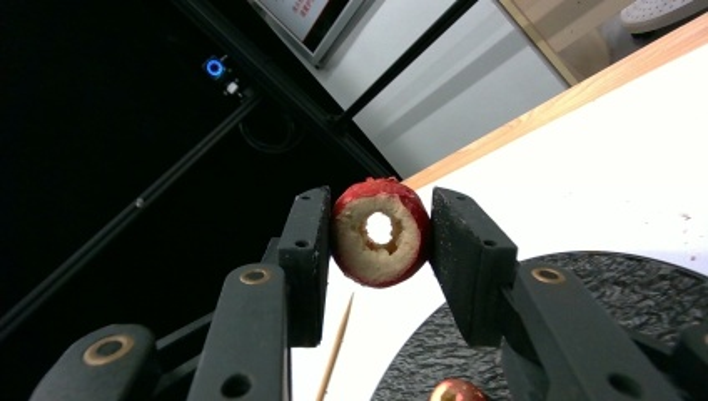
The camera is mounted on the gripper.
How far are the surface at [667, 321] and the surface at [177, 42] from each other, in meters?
1.667 m
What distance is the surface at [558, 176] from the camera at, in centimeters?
28.5 cm
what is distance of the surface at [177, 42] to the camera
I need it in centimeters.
142.9 cm
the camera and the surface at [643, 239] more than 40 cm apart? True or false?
False
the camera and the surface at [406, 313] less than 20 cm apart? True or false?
False
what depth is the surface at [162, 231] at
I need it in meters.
1.206 m
